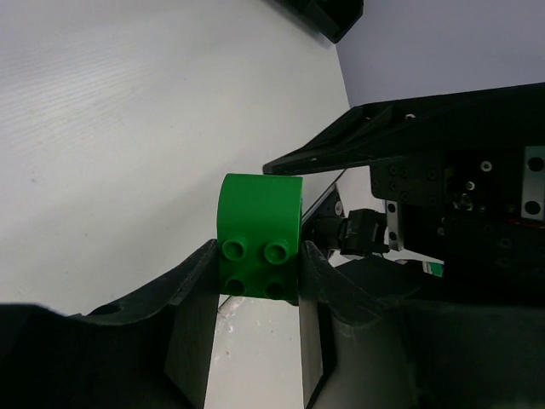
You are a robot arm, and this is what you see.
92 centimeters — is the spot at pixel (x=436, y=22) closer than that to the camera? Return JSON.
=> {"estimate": true}
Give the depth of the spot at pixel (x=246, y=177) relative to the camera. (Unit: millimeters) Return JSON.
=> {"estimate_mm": 132}
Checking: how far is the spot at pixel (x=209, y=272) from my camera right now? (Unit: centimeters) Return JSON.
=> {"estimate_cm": 11.7}
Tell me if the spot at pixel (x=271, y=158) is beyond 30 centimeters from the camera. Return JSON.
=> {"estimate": true}
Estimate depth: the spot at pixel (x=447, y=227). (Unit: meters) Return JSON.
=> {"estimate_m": 0.178}
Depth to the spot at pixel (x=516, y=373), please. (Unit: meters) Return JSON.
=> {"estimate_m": 0.030}
